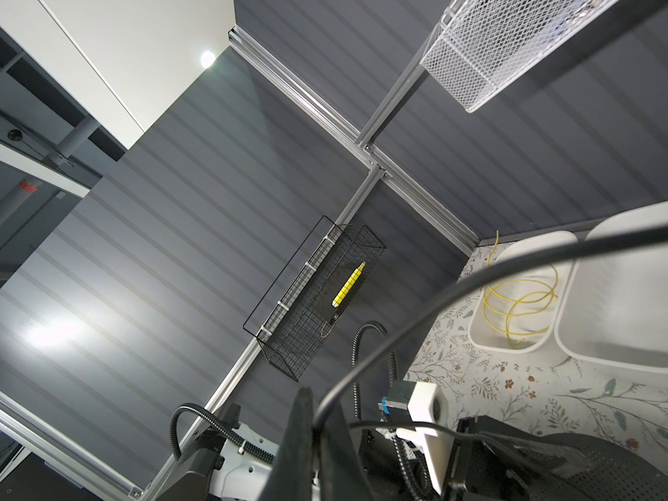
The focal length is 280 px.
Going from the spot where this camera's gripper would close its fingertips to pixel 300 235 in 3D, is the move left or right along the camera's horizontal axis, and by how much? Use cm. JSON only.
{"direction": "left", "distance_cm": 9.2}

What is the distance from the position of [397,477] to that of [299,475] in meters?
0.307

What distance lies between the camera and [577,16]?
28.5cm

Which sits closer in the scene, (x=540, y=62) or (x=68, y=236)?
(x=540, y=62)

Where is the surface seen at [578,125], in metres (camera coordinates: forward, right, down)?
(0.490, 0.407, -0.197)

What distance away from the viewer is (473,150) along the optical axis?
65.6 centimetres

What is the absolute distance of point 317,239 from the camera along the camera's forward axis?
2.660 feet

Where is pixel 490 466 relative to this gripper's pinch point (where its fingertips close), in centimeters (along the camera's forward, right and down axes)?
(17.5, 14.9, 13.7)

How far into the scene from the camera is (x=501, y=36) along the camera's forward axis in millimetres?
333

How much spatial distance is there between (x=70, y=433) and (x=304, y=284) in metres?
0.623

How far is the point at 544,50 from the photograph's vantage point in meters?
0.316

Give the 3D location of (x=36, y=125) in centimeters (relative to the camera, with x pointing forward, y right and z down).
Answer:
(197.2, -225.1, -88.5)

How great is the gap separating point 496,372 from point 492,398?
47 millimetres

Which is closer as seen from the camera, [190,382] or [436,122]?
[436,122]

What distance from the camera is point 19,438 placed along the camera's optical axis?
1.909ft

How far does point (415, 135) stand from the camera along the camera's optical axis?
2.360 feet

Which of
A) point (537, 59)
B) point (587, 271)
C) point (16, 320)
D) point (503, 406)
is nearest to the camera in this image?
point (537, 59)

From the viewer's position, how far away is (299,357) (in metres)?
0.764

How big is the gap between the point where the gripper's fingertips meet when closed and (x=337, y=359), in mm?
742

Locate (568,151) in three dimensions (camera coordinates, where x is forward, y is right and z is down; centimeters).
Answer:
(53.4, 42.5, -17.0)

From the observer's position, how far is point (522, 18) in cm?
31.1

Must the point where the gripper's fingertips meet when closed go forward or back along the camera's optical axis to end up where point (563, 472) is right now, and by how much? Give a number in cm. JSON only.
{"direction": "forward", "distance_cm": 15.3}

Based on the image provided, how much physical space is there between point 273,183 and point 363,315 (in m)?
0.441

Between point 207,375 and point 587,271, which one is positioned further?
point 207,375

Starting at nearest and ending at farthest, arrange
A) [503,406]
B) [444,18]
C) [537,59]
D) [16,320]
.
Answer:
[537,59], [444,18], [503,406], [16,320]

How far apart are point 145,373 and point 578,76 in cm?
100.8

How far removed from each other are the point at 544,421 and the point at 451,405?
0.179 m
